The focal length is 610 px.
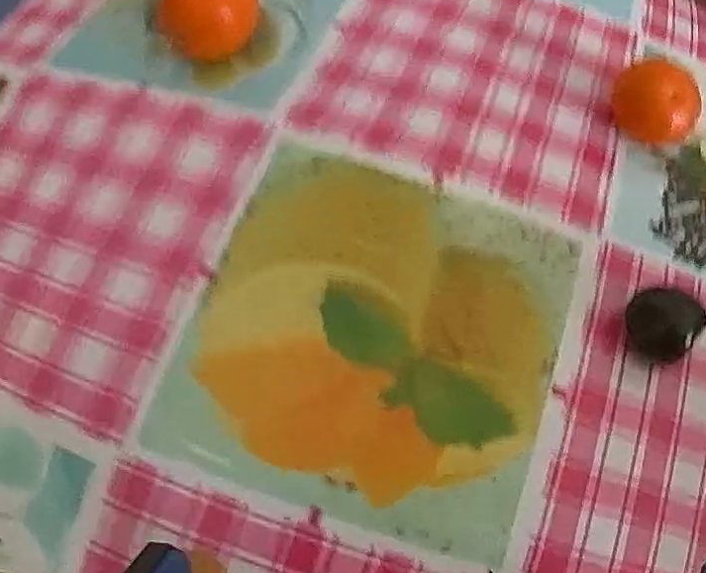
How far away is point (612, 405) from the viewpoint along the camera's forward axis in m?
0.18

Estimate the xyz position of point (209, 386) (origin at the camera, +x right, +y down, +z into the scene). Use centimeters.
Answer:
(-4.4, 2.9, 17.9)

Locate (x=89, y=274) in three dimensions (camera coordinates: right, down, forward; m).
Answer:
(-0.090, -0.006, 0.194)

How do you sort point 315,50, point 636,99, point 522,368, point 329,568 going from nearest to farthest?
point 329,568 → point 522,368 → point 636,99 → point 315,50

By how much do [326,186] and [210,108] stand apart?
0.06 metres

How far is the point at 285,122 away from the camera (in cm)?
22.1

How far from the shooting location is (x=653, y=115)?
0.20 m

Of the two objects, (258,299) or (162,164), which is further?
(162,164)

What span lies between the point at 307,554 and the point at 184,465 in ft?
0.14

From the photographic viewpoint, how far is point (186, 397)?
17.7 centimetres

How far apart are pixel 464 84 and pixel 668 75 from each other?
81mm

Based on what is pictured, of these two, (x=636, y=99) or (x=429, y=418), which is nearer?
(x=429, y=418)

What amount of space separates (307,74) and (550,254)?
11.7cm

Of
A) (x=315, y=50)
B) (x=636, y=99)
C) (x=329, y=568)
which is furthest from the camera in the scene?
(x=315, y=50)

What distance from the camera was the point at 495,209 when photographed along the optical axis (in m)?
0.21

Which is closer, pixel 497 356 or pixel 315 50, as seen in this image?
pixel 497 356

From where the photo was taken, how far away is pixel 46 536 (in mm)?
156

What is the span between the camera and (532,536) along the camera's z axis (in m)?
0.16

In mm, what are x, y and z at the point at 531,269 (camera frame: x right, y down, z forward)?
(59, -6, 198)

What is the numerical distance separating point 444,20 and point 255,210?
123mm

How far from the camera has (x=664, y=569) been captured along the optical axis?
0.511 feet

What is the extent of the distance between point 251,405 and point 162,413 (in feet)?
0.09

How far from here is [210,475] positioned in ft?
0.55
